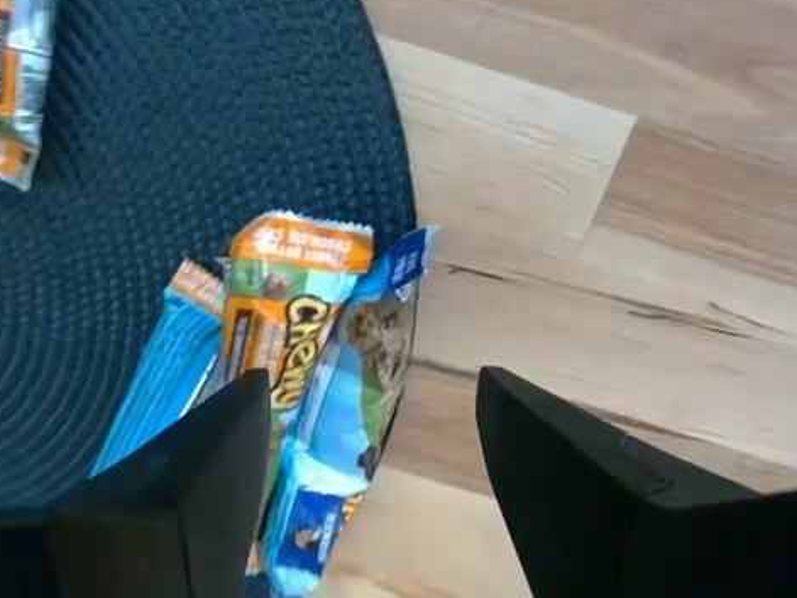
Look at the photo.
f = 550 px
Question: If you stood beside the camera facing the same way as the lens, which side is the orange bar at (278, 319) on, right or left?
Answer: left

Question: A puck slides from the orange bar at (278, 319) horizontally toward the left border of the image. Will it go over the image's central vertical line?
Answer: no

